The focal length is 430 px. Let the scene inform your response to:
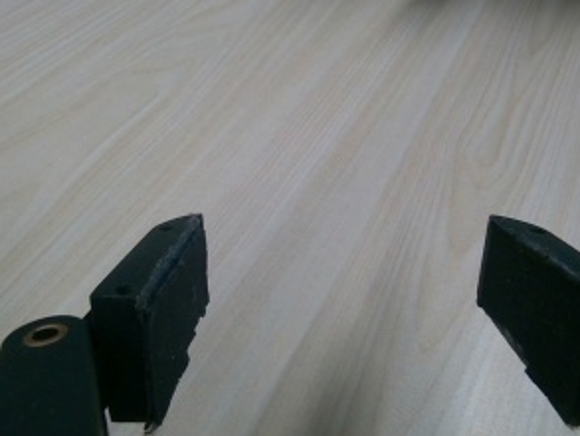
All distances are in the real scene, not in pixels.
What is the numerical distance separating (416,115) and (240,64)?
0.098 metres

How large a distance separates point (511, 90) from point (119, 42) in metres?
0.218

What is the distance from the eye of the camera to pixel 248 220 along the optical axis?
0.177 metres

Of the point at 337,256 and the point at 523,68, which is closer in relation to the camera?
the point at 337,256

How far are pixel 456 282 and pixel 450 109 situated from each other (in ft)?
0.322

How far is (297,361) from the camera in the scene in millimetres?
145

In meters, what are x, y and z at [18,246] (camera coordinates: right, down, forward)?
(-0.105, 0.011, 0.170)

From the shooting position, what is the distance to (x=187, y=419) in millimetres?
135

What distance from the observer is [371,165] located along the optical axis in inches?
7.65

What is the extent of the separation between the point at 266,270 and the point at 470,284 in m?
0.078

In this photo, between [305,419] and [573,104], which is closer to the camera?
[305,419]

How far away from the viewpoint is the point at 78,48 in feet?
0.792

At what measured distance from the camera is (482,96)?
223mm

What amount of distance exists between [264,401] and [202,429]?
0.020 metres

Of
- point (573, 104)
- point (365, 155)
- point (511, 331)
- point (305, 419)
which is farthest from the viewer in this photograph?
point (573, 104)

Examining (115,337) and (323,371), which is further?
(323,371)

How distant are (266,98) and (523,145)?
12.9 centimetres

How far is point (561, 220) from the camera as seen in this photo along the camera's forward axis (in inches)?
6.97

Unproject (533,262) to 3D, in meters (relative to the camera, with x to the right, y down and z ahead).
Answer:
(0.046, 0.008, 0.078)

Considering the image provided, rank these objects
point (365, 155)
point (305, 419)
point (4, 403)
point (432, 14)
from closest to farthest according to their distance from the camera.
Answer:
point (4, 403)
point (305, 419)
point (365, 155)
point (432, 14)

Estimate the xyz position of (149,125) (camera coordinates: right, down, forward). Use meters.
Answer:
(-0.067, -0.044, 0.208)

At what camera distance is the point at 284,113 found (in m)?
0.213

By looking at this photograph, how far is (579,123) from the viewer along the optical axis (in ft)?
0.692
